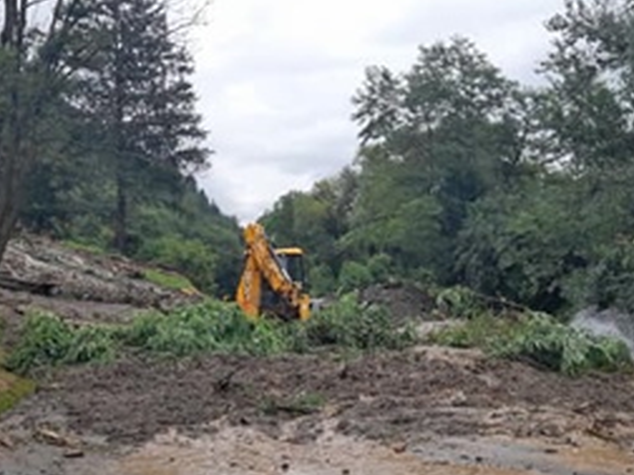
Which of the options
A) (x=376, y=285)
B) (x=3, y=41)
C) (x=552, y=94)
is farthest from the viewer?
(x=376, y=285)

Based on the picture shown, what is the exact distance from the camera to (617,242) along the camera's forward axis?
101 ft

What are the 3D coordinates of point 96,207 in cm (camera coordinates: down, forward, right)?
(-167, 5952, -1224)

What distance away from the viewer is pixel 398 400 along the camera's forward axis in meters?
15.8

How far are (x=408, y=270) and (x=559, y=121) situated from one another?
18170mm

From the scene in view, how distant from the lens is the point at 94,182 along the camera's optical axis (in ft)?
179

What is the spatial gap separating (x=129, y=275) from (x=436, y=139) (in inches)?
750

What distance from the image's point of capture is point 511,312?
3452 centimetres

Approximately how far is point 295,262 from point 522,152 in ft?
68.2

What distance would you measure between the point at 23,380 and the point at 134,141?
1683 inches

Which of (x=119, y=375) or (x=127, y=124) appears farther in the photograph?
(x=127, y=124)

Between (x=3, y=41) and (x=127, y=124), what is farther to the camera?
(x=127, y=124)

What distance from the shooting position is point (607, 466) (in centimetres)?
1144

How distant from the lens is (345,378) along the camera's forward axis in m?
17.8

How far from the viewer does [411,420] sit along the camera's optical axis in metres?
14.2

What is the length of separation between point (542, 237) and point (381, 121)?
20.5 m

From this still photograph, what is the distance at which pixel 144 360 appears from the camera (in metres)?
19.9

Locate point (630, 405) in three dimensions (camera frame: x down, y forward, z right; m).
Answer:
(2.73, 16.39, 5.07)

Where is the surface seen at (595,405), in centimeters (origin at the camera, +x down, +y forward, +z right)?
(266, 1601, 438)

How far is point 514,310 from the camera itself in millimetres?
34703

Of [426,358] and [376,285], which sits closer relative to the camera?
[426,358]

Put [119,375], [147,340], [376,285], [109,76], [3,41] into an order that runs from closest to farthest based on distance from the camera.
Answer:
[119,375]
[147,340]
[3,41]
[376,285]
[109,76]

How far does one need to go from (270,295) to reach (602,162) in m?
12.7
